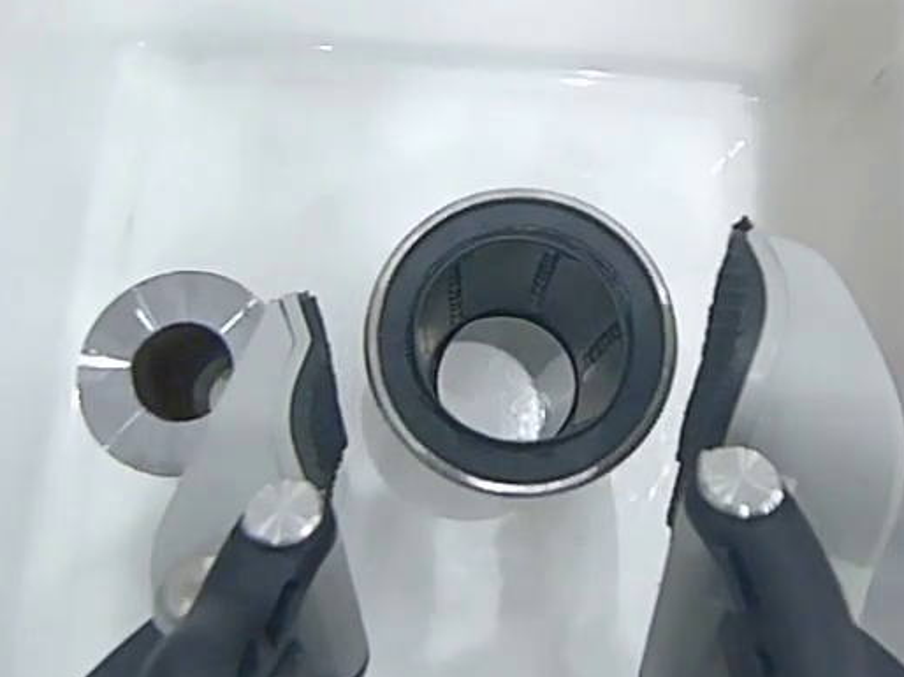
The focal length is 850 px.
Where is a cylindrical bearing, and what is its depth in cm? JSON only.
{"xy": [475, 354], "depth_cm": 21.0}
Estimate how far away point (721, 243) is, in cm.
22.2
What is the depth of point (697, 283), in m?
0.219
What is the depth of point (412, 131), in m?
0.222
